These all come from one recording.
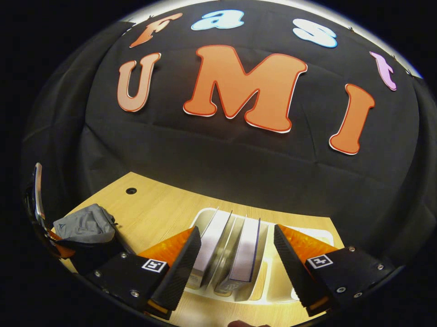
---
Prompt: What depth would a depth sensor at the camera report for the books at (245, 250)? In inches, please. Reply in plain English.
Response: Close to 7.0 inches.

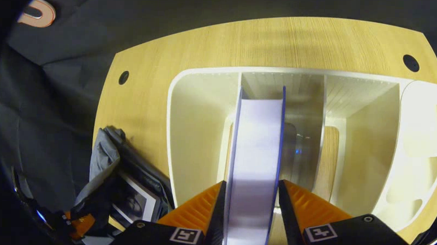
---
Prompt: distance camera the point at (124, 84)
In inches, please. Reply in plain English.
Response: 20.3 inches.

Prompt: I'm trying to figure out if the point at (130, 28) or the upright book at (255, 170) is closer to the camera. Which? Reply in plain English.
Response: The upright book at (255, 170) is in front.

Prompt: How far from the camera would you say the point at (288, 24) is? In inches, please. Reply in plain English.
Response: About 12.8 inches.

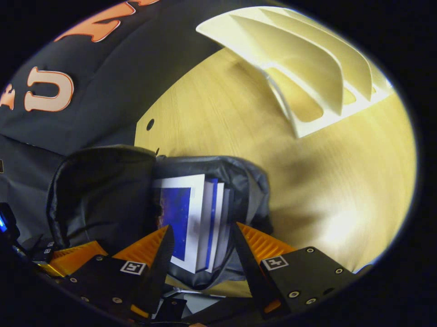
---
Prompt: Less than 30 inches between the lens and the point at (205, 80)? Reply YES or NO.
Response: YES

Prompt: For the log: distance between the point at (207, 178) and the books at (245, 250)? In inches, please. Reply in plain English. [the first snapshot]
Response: ~16.7 inches

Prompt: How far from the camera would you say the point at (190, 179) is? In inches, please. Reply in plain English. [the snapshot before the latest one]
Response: Its depth is about 9.4 inches.

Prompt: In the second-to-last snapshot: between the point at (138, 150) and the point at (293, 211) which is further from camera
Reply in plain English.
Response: The point at (138, 150) sits farther back.

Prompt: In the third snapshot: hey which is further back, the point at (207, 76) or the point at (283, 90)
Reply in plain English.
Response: The point at (207, 76) is more distant.

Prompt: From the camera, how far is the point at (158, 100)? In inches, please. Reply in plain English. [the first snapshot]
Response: About 18.7 inches from the camera.

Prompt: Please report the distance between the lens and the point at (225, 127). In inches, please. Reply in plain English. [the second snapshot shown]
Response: The point at (225, 127) sits about 13.0 inches away.

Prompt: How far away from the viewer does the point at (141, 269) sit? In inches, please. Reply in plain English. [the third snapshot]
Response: I'd say 2.1 inches.

